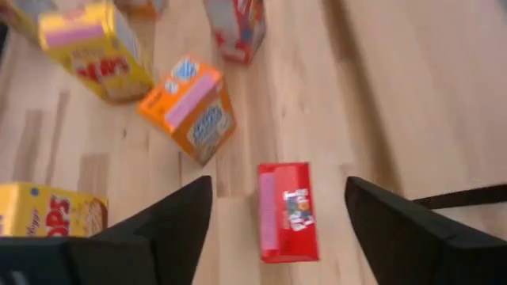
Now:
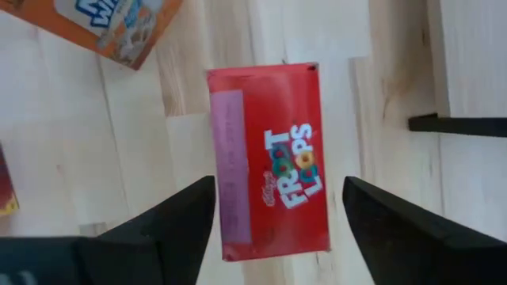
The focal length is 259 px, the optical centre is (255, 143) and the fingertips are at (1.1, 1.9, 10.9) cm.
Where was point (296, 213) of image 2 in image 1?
[300, 234]
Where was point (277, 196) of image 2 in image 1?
[290, 224]
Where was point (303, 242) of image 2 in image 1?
[305, 252]
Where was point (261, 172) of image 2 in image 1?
[282, 211]
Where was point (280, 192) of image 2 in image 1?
[291, 222]
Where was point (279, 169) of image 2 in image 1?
[291, 210]
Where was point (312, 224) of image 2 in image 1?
[308, 242]
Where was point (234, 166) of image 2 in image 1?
[269, 208]
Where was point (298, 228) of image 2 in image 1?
[301, 243]
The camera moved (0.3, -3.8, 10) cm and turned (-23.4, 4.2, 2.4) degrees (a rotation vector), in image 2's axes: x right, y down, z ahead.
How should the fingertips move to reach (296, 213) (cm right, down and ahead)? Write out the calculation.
Same point in image 1: (300, 234)
Lens distortion: small
Corrected for the turn = (300, 234) rotated by (23.4, -4.2, -2.4) degrees = (280, 123)
Parallax in y = 123 - 213 = -90 px
Pixels from centre = 123 - 143 = -20 px
Depth = (focal length · move down - pixels from centre · move ahead) / parallax = (259 · (-3.8) - (-20) · 10) / (-90) = (-984.2 - (-200)) / (-90) = -784.2 / (-90) = 8.7 cm
Right of the camera = (x - centre x) · depth / focal length = (296 - 255) · 8.7 / 259 = 1.4 cm
Down from the camera = (y - centre y) · depth / focal length = (213 - 143) · 8.7 / 259 = 2.4 cm
From the fingertips = (right, down, depth) - fingertips = (1.4, 2.4, 8.7) - (1.1, 1.9, 10.9) = (0.3, 0.5, -2.2) cm
Between the fingers? yes
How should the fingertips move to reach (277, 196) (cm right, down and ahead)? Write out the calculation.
Same point in image 1: (290, 224)
Lens distortion: small
Corrected for the turn = (290, 224) rotated by (23.4, -4.2, -2.4) degrees = (271, 114)
Parallax in y = 114 - 196 = -82 px
Pixels from centre = 114 - 143 = -29 px
Depth = (focal length · move down - pixels from centre · move ahead) / parallax = (259 · (-3.8) - (-29) · 10) / (-82) = (-984.2 - (-290)) / (-82) = -694.2 / (-82) = 8.5 cm
Right of the camera = (x - centre x) · depth / focal length = (277 - 255) · 8.5 / 259 = 0.7 cm
Down from the camera = (y - centre y) · depth / focal length = (196 - 143) · 8.5 / 259 = 1.7 cm
From the fingertips = (right, down, depth) - fingertips = (0.7, 1.7, 8.5) - (1.1, 1.9, 10.9) = (-0.4, -0.2, -2.4) cm
Between the fingers? yes
